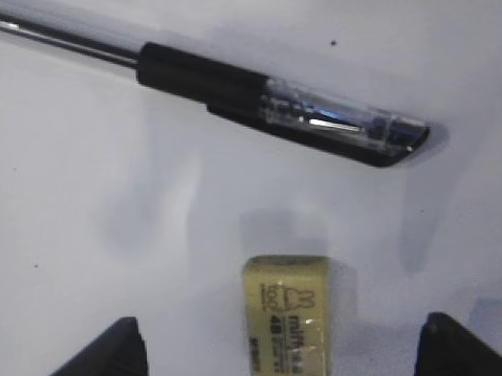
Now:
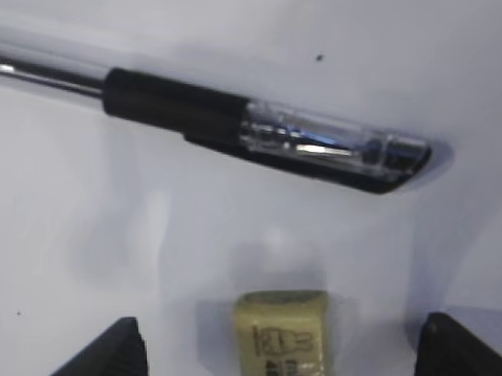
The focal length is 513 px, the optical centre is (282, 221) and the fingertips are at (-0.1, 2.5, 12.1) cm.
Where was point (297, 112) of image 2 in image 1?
[311, 90]
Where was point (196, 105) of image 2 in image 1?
[222, 78]
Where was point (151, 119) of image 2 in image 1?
[179, 90]
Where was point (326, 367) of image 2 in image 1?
[325, 324]
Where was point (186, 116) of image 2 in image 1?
[210, 89]
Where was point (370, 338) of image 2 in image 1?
[367, 302]
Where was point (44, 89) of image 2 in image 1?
[82, 58]
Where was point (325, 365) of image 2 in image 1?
[324, 321]
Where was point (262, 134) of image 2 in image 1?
[279, 108]
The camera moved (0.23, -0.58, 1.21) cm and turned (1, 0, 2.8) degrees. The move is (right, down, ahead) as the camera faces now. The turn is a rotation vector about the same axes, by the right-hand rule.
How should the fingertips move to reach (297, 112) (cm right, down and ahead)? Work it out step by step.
In image 1: (311, 90)
Lens distortion: small
With the camera's turn undone = (311, 90) rotated by (-1, 0, -2.8) degrees = (305, 98)
Shift in y = 98 − 112 = -14 px
Pixels from centre = 98 − 221 = -123 px
Depth = (focal length × move down − pixels from centre × move ahead) / shift = (513 × (-0.58) − (-123) × 1.21) / (-14) = (-297.54 − (-148.83)) / (-14) = -148.71 / (-14) = 10.6 cm
Right of the camera = (x − centre x) × depth / focal length = (297 − 282) × 10.6 / 513 = 0.3 cm
Down from the camera = (y − centre y) × depth / focal length = (112 − 221) × 10.6 / 513 = -2.3 cm
Offset = (right, down, depth) − fingertips = (0.3, -2.3, 10.6) − (-0.1, 2.5, 12.1) = (0.4, -4.8, -1.5) cm
If I closed now, would that point be between the fingertips? no
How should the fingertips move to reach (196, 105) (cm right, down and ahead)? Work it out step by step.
In image 1: (222, 78)
Lens distortion: small
With the camera's turn undone = (222, 78) rotated by (-1, 0, -2.8) degrees = (216, 91)
Shift in x = 216 − 196 = 20 px
Pixels from centre = 216 − 282 = -66 px
Depth = (focal length × move right − pixels from centre × move ahead) / shift = (513 × 0.23 − (-66) × 1.21) / 20 = (117.99 − (-79.86)) / 20 = 197.85 / 20 = 9.9 cm
Right of the camera = (x − centre x) × depth / focal length = (196 − 282) × 9.9 / 513 = -1.7 cm
Down from the camera = (y − centre y) × depth / focal length = (105 − 221) × 9.9 / 513 = -2.2 cm
Offset = (right, down, depth) − fingertips = (-1.7, -2.2, 9.9) − (-0.1, 2.5, 12.1) = (-1.6, -4.7, -2.2) cm
If I closed now, would that point be between the fingertips? no
